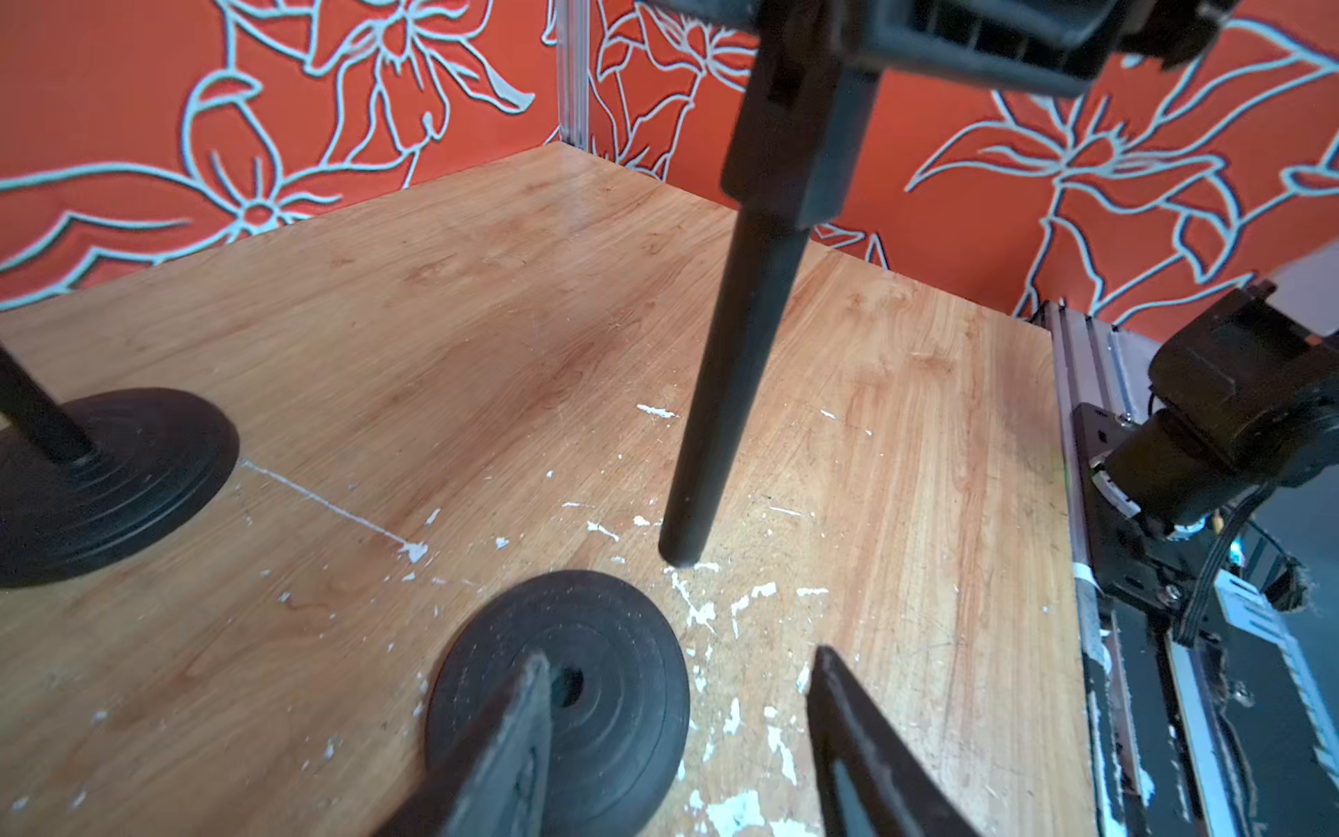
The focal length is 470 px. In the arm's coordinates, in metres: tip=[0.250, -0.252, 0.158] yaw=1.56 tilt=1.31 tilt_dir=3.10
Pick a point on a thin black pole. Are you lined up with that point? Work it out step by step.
Thin black pole: pixel (769, 242)
Where the gripper would land if lowered vertically: (637, 813)
Offset right in the image ≈ 0.011 m
Offset up in the image ≈ 0.054 m
Image right, in the arm's axes = (cos(yaw), sin(yaw)) = (cos(1.56), sin(1.56)) = (0.011, 1.000)
Image up, in the arm's axes = (-sin(yaw), cos(yaw)) = (-1.000, 0.011)
Move = offset right × image right + offset up × image up = 0.011 × (0.011, 1.000) + 0.054 × (-1.000, 0.011) = (-0.054, 0.012) m
Goal = tip + move = (0.250, -0.252) + (-0.054, 0.012) = (0.196, -0.240) m
Length of the move = √((-0.054)² + 0.012²) = 0.055 m
Lined up (within 0.02 m)? 0.055 ≥ 0.02, so no
